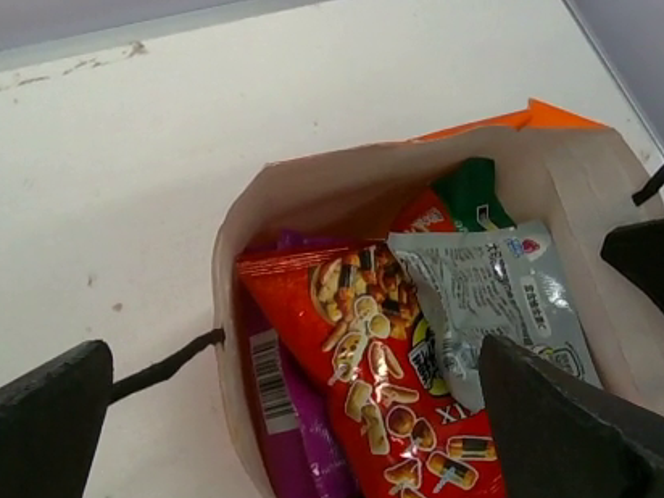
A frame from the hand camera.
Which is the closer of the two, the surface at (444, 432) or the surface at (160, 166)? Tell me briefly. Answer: The surface at (444, 432) is closest.
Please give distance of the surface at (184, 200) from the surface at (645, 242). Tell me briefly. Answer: Around 33.6 centimeters, point to point.
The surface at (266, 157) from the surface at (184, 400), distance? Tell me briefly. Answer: 20.1 centimeters
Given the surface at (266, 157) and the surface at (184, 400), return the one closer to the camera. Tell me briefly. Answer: The closer one is the surface at (184, 400).
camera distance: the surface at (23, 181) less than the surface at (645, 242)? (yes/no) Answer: no
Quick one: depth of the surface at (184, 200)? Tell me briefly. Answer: 47.9 centimeters, roughly.
